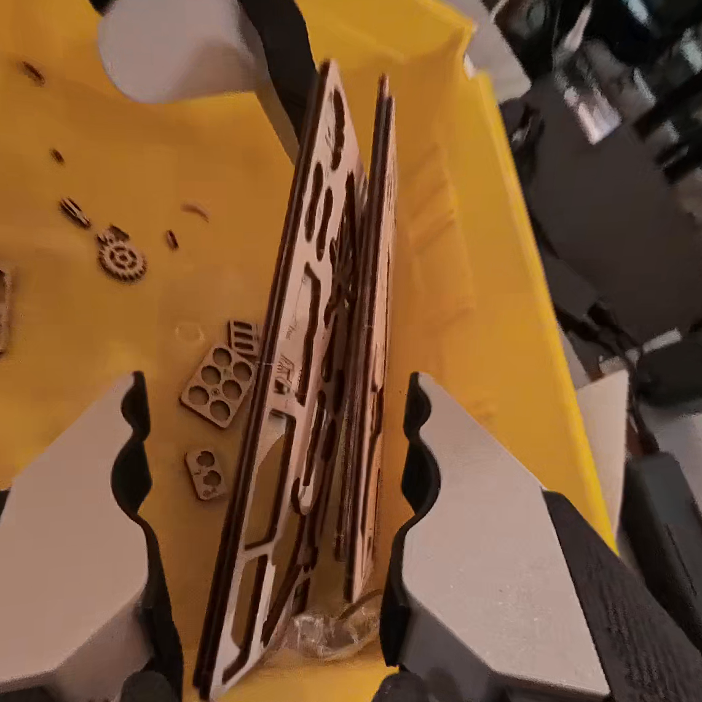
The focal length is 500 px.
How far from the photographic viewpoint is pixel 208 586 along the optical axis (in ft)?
0.57

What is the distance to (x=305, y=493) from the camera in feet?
0.50

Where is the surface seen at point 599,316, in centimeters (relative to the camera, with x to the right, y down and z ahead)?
(20.3, -2.1, 46.5)

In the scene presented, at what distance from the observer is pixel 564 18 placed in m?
2.10

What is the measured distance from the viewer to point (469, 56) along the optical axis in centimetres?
52.6

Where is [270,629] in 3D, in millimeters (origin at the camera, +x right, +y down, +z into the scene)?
(-24, 84, 134)

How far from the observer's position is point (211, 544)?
18.2 centimetres

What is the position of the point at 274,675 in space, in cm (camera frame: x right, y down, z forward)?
(-2.3, 9.5, 13.0)

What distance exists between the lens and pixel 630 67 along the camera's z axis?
208.6 cm

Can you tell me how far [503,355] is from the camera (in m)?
0.17

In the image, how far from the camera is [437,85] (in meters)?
0.25

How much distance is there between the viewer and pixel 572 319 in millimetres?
428
